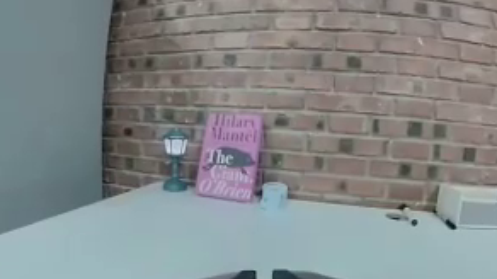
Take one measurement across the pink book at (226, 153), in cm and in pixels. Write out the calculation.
True size ≈ 15.9 cm
Endpoints: (202, 150), (258, 159)
Apparent size = √((258 - 202)² + (159 - 150)²) = 57 px
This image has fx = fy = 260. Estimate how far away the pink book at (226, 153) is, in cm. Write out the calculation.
Depth = focal length · true size / apparent size = 260 · 15.9 / 57 = 72.5 cm
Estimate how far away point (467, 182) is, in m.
0.634
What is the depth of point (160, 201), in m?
0.638
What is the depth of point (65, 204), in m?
0.647
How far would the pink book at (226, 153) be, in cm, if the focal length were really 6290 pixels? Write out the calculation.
Depth = focal length · true size / apparent size = 6290 · 15.9 / 57 = 1754.6 cm
